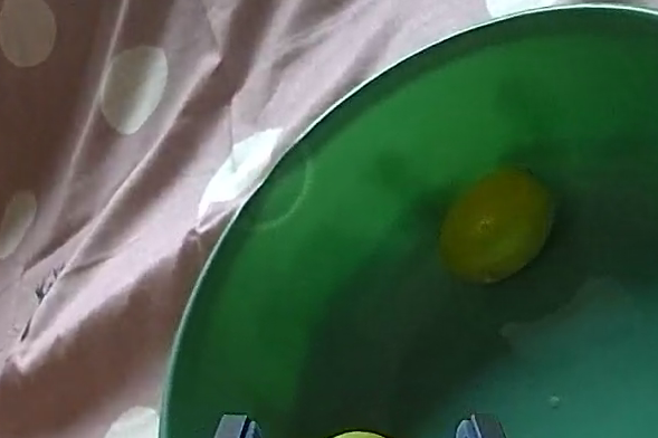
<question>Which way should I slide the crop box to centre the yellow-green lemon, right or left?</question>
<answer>Right</answer>
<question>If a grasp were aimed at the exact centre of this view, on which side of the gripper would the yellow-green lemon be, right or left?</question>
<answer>Right</answer>
